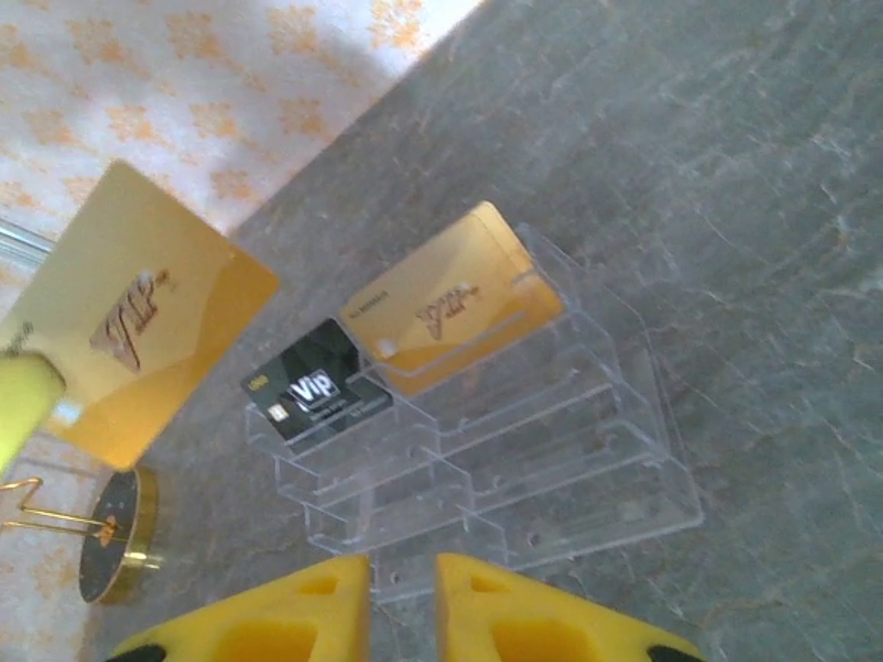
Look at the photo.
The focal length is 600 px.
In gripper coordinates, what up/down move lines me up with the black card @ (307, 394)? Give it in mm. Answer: down: 84 millimeters
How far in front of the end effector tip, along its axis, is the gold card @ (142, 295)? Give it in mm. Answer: ~92 millimeters
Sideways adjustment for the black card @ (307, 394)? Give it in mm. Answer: left: 52 millimeters
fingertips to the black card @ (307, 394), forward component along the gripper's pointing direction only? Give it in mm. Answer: ~211 millimeters
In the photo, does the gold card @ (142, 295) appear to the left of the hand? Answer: yes
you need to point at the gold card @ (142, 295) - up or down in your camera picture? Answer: up
